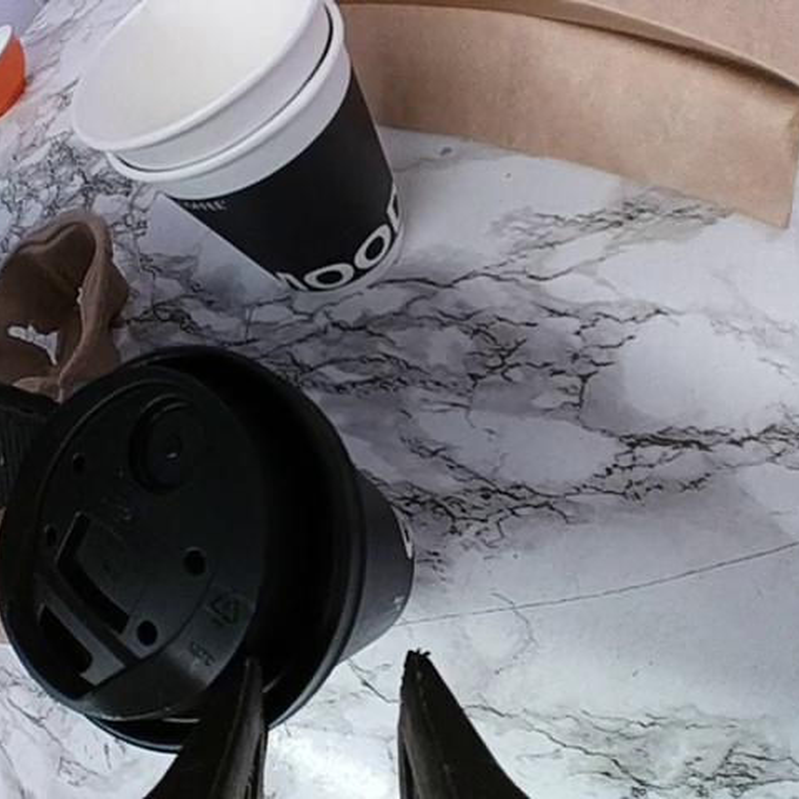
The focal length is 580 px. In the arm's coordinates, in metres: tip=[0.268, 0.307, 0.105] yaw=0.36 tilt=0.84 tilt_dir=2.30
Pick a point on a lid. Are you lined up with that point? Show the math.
Lid: at (140, 533)
Going straight down, the gripper lands at: (332, 686)
Error right in the image ≈ -0.033 m
Error up in the image ≈ 0.028 m
Image right, in the arm's axes = (cos(yaw), sin(yaw)) = (cos(0.36), sin(0.36)) = (0.936, 0.352)
Image up, in the arm's axes = (-sin(yaw), cos(yaw)) = (-0.352, 0.936)
Move = error right × image right + error up × image up = -0.033 × (0.936, 0.352) + 0.028 × (-0.352, 0.936) = (-0.041, 0.015) m
New position = tip + move = (0.268, 0.307) + (-0.041, 0.015) = (0.227, 0.322) m
Distance to move = √((-0.041)² + 0.015²) = 0.044 m
Lined up (within 0.02 m)? 0.044 ≥ 0.02, so no
